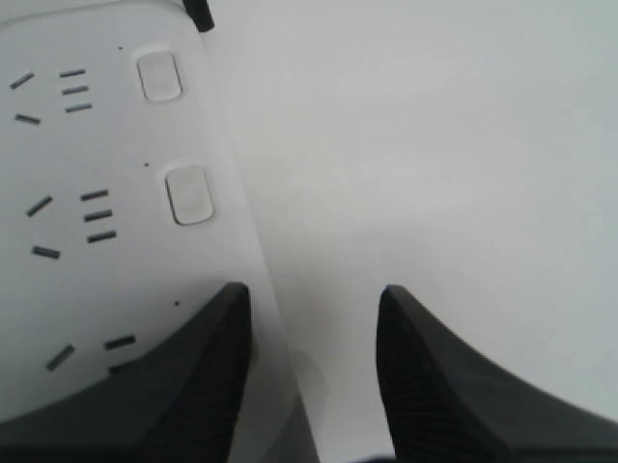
What's the fingertip-to-target distance if the target is the switch at column 187, row 183 (cm)?
Approximately 5.9 centimetres.
